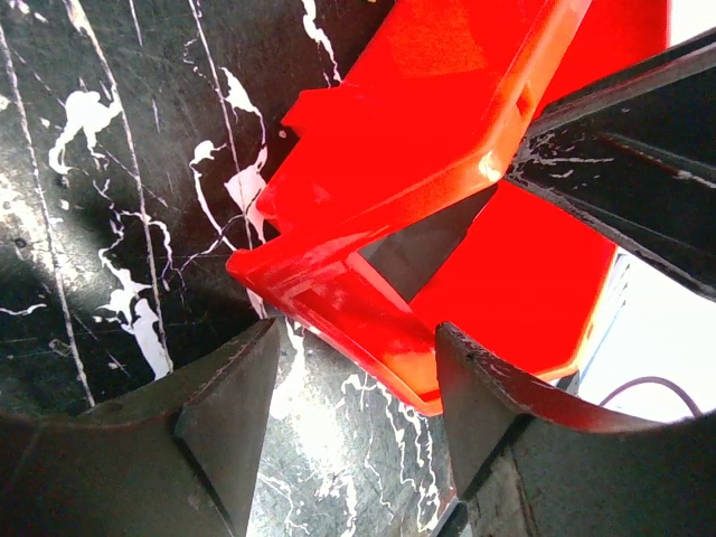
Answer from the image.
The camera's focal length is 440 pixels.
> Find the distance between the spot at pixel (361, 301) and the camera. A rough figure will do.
124 mm
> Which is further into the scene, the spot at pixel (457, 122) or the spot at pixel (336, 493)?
The spot at pixel (336, 493)
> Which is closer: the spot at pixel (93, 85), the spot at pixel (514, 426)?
The spot at pixel (514, 426)
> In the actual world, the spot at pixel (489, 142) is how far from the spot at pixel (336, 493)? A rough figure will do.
177 mm
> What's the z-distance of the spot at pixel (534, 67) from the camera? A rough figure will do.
91 mm
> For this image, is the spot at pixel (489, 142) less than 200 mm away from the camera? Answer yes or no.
Yes
